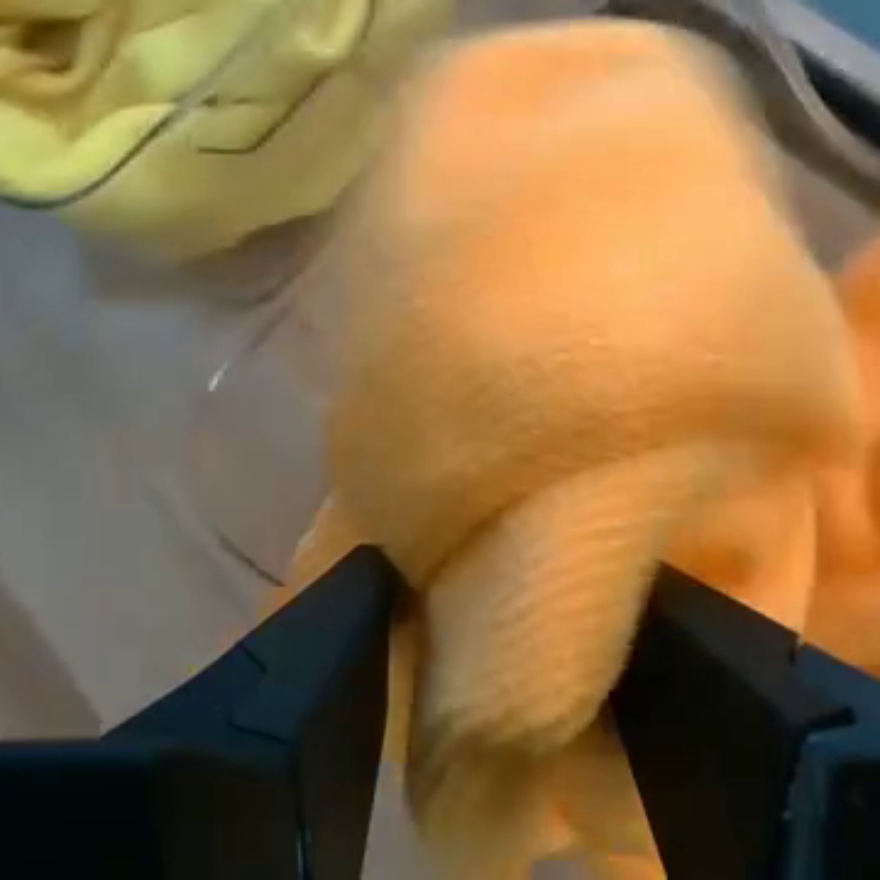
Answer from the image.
> Should a helper move the bright yellow fluffy microfiber towel at (47, 77) left or right, as seen here, to put it in line with the gripper?
A) left
B) right
B
> If the gripper moves 5 inches straight forward, do its fingertips undershoot the position level with the bright yellow fluffy microfiber towel at (47, 77)?
A) No
B) Yes
B
